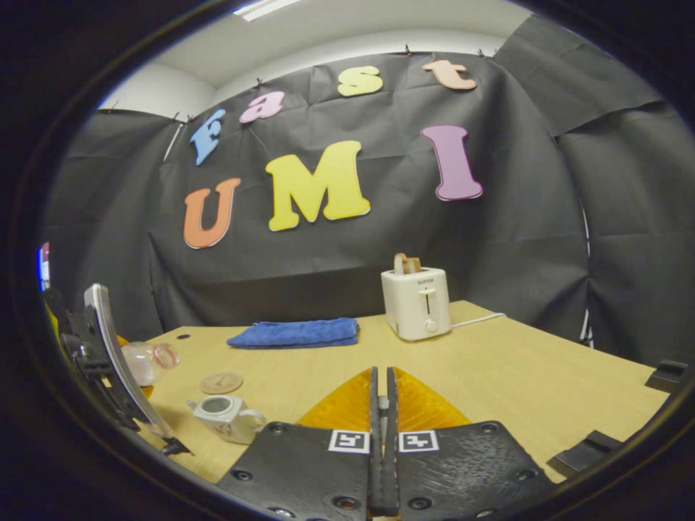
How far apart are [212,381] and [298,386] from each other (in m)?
0.179

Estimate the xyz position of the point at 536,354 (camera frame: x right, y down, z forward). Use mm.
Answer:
(309, 181, 259)

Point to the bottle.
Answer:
[149,362]

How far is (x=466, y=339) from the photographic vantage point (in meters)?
0.410

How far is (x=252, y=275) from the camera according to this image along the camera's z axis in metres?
0.770

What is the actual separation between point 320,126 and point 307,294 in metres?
0.722

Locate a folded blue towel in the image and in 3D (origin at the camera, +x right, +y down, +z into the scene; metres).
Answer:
(295, 333), at (-0.140, 0.210, 0.564)

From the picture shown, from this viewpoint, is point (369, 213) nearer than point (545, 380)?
No

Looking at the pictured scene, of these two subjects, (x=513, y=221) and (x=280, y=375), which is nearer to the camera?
(x=280, y=375)

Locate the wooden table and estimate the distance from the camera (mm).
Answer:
[534,391], 174 mm

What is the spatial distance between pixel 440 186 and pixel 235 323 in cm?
89.2

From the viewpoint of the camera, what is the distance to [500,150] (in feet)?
1.876

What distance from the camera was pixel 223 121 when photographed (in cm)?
89.4

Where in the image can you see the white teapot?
(226, 416)

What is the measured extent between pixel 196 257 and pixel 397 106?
1042 millimetres

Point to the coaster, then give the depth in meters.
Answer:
(221, 383), 0.322 meters

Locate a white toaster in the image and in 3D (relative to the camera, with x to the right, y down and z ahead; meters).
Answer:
[417,302], at (0.143, 0.100, 0.456)

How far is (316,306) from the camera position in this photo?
0.741 m

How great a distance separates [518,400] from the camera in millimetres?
171

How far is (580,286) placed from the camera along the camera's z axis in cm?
46.7

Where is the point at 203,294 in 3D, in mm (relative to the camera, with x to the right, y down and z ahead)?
(-591, 148, 798)

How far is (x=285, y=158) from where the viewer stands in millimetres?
787
